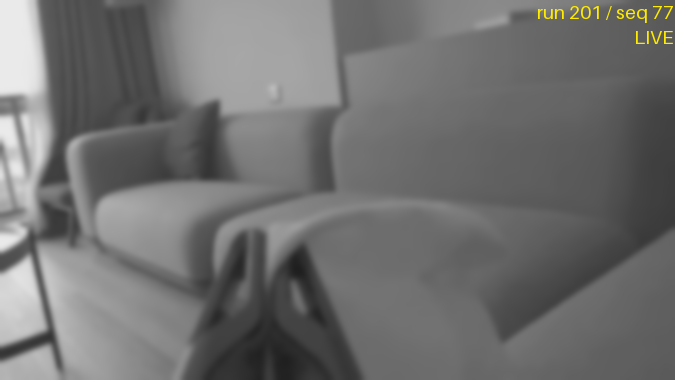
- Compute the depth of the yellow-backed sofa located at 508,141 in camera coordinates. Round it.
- about 1.5 m
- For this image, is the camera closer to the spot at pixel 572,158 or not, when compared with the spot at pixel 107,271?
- yes
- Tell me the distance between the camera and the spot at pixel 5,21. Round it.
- about 3.1 m
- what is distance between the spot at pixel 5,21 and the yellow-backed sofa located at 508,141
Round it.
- about 3.1 m
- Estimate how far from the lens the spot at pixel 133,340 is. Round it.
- about 1.7 m
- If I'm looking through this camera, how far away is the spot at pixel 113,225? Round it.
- about 2.4 m
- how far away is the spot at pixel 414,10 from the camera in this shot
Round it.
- about 2.3 m
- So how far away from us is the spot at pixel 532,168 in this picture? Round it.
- about 1.5 m
